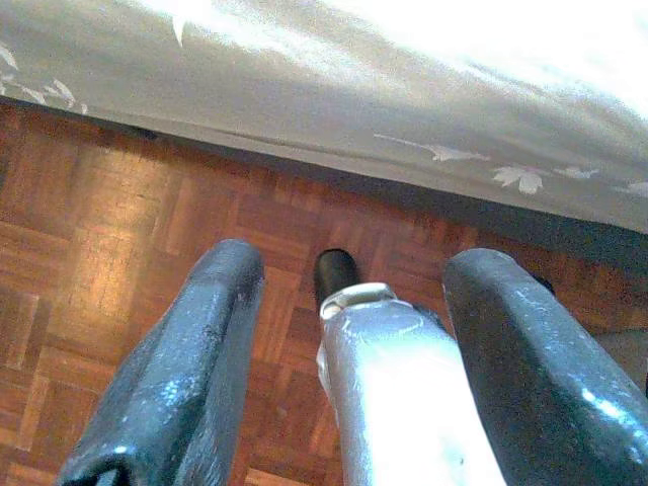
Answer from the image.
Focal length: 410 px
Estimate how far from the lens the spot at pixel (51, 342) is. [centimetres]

Approximately 71.7 cm

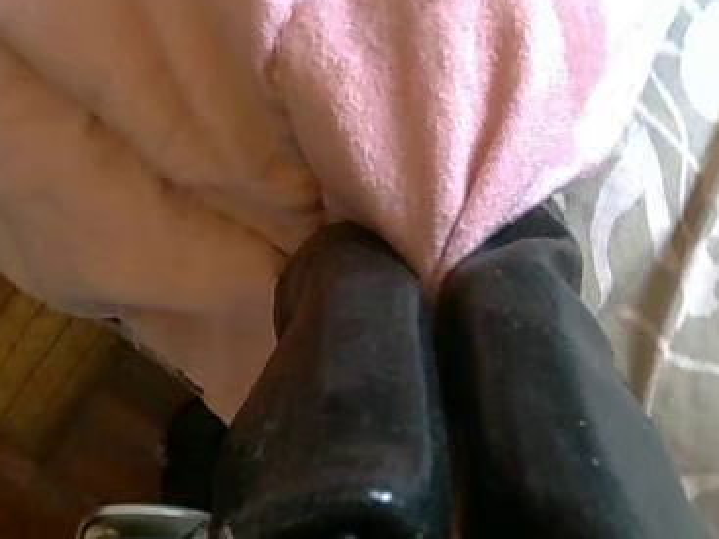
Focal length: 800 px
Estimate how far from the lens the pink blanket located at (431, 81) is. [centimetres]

Approximately 7.4 cm

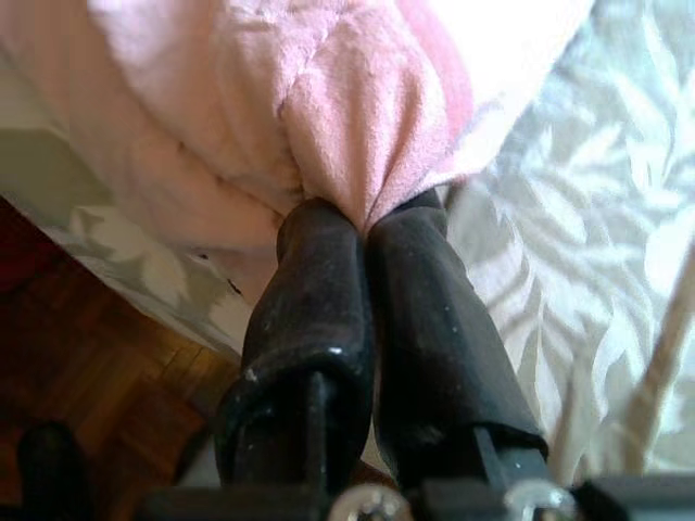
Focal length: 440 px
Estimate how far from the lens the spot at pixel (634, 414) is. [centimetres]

Approximately 21.9 cm

